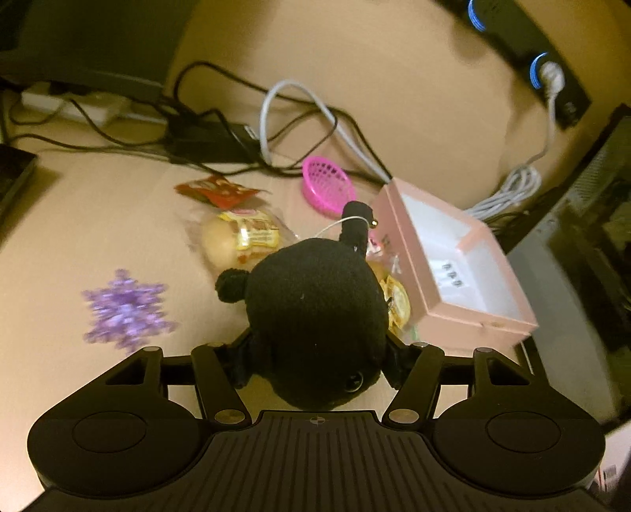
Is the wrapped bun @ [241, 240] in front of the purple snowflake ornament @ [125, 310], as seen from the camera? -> nope
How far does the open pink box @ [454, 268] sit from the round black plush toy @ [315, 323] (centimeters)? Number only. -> 34.2
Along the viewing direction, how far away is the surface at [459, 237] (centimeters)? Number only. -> 44.5
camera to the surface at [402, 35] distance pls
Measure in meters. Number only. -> 0.273
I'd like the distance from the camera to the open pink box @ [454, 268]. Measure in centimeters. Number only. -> 39.3
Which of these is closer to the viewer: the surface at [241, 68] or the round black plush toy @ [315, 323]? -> round black plush toy @ [315, 323]
